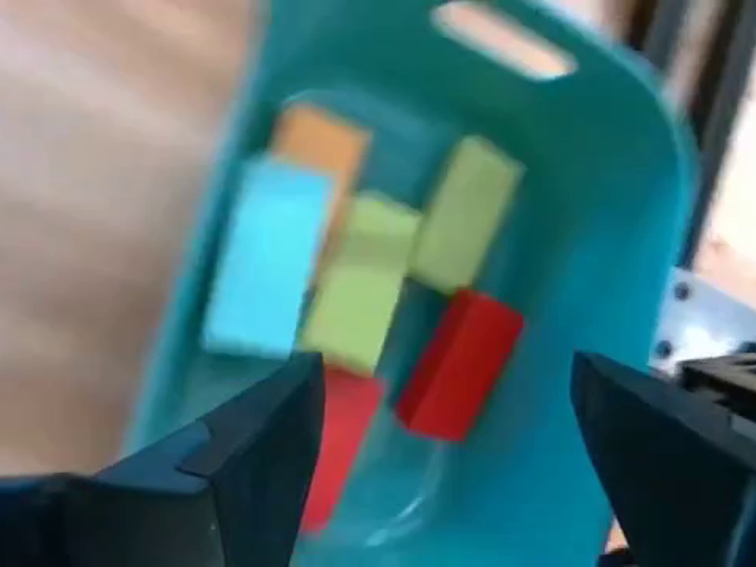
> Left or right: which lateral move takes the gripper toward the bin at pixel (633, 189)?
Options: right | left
right
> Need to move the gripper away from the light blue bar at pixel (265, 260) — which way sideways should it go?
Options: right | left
right
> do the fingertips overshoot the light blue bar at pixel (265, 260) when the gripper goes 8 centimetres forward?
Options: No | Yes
Yes
